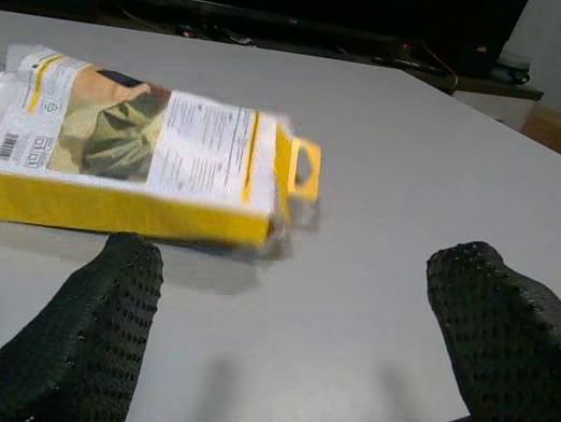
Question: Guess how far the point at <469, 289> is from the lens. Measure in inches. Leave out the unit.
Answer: 3.5

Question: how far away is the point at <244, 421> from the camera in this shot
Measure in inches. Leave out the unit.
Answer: 6.5

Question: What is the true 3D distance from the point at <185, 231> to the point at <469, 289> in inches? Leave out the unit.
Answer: 6.6

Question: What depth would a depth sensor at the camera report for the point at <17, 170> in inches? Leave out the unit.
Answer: 8.4

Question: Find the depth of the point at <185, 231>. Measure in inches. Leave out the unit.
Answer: 9.0

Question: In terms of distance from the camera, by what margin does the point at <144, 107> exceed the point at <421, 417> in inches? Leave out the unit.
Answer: 2.1

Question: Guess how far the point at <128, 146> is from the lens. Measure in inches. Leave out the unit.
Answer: 9.0

